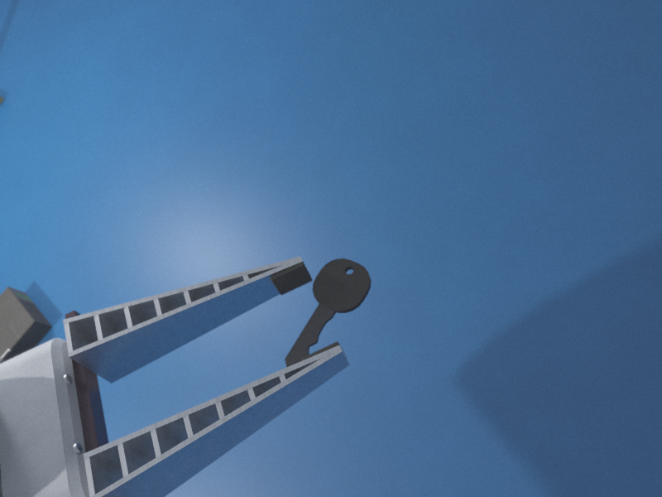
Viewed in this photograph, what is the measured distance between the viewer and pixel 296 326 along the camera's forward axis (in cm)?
61.8

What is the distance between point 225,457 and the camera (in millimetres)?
595

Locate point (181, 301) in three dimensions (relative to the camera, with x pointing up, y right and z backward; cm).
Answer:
(-2.6, -7.2, -29.8)

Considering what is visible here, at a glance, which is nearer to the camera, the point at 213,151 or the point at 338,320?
the point at 338,320

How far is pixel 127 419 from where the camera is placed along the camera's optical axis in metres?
0.65

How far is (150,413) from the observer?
0.64 metres

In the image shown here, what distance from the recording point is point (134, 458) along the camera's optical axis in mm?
259

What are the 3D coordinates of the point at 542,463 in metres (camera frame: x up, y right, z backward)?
(-0.173, 0.171, -0.499)

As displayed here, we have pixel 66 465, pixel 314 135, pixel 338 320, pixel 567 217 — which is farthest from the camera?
pixel 314 135

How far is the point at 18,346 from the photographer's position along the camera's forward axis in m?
0.71

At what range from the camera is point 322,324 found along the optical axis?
0.28 metres

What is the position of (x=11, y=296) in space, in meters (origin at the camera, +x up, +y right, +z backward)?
(-0.056, -0.378, -0.731)

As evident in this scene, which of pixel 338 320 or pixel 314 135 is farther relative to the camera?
pixel 314 135

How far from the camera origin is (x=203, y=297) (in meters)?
0.29

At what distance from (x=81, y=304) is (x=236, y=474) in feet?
0.94

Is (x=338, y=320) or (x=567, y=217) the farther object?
(x=338, y=320)

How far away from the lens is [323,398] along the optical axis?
1.909 feet

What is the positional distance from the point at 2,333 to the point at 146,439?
54.5 centimetres

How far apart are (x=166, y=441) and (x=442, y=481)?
1.070 ft

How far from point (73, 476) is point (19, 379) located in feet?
0.19

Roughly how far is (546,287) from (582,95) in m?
0.20

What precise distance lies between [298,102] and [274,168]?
0.285ft

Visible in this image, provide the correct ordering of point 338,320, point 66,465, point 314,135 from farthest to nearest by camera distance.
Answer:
point 314,135
point 338,320
point 66,465
